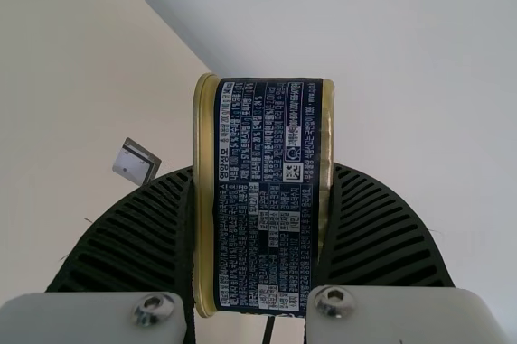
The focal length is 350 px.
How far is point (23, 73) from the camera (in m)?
0.39
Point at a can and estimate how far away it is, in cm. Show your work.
Pixel: (264, 130)
Edge pixels: (261, 312), (264, 78)
Apparent span = √((264 - 261)² + (312 - 78)²) = 234 px
Actual span ≈ 7.9 cm
Distance from the camera = focal length · actual span / apparent span = 350 · 7.9 / 234 = 11.8 cm
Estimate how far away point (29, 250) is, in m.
0.38
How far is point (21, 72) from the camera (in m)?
0.38
